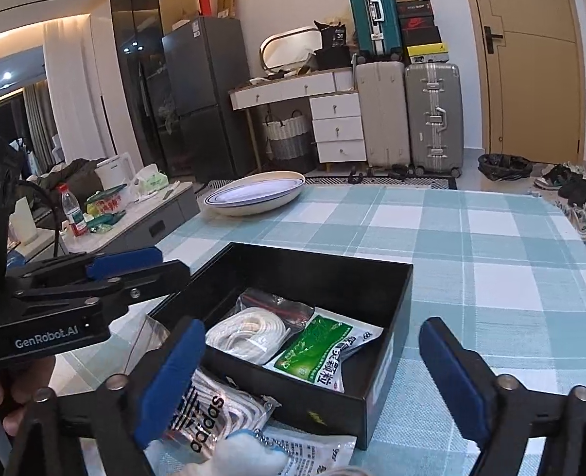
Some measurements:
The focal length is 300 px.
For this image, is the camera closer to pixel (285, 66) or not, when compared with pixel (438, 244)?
nope

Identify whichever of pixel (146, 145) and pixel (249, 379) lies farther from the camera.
pixel (146, 145)

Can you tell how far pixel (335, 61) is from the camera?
1723 mm

